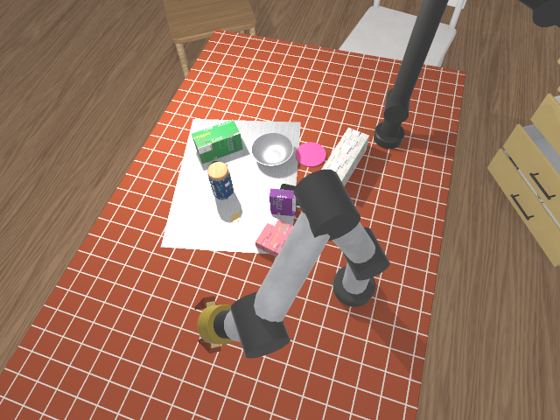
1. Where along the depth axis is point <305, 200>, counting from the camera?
0.64 meters.
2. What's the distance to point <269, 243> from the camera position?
1.10 meters.
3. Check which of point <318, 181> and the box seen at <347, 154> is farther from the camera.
The box seen at <347, 154>.
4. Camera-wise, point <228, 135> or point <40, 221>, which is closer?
Point <228, 135>.
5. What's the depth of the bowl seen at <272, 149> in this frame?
1.30 meters.
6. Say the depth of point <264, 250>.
1.12 meters.
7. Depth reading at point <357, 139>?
1.23 meters.
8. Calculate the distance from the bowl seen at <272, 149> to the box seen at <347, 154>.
0.24 meters.
